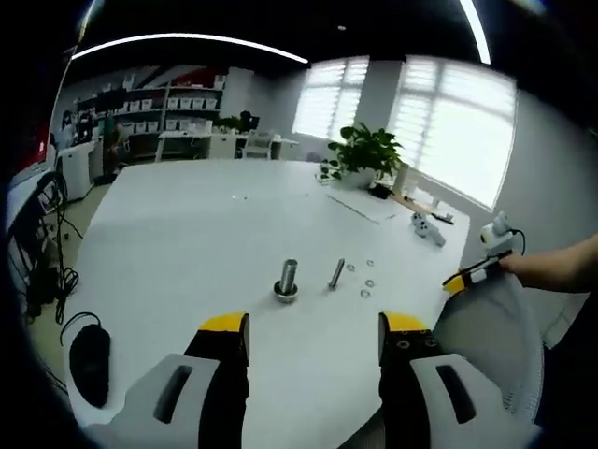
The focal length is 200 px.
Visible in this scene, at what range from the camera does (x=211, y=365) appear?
0.05 meters

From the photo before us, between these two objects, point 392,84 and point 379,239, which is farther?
point 392,84

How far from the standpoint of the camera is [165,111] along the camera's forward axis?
3.42 meters

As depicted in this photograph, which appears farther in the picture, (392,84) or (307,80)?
(307,80)

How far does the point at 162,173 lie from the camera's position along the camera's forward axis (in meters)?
0.65

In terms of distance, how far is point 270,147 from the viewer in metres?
3.19

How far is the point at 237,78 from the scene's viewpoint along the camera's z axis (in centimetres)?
415.1

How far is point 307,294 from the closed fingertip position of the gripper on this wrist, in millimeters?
193

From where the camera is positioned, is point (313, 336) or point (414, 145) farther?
point (414, 145)

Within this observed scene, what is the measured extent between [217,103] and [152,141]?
6.664 ft

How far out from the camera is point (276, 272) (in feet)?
1.10

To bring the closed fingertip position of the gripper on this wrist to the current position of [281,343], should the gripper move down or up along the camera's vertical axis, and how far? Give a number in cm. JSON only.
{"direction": "down", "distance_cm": 9.6}

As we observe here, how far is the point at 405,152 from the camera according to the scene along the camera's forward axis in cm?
231.7

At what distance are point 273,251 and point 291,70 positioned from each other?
18.917 ft

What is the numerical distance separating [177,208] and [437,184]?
253.0 centimetres

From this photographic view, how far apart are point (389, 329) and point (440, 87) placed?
2998 mm

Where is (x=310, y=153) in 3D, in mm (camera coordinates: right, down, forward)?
(9, -1532, 3912)

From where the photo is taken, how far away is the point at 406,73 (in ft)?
6.49

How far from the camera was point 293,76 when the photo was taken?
13.404 feet

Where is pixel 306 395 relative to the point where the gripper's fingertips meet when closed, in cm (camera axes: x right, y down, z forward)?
(-0.2, 13.4, 3.5)

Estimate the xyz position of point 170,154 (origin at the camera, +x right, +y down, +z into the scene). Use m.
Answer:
(-3.156, -1.645, 3.417)

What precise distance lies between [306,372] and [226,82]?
20.288 feet

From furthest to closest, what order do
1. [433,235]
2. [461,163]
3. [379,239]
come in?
[461,163] → [433,235] → [379,239]

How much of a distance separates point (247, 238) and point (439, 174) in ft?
8.05

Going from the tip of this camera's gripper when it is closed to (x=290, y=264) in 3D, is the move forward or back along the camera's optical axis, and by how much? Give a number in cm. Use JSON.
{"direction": "forward", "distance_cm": 13.3}

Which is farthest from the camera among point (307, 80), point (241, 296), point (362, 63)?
point (307, 80)

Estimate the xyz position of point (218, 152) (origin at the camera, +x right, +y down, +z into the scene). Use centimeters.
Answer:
(-144.9, -119.1, 270.9)
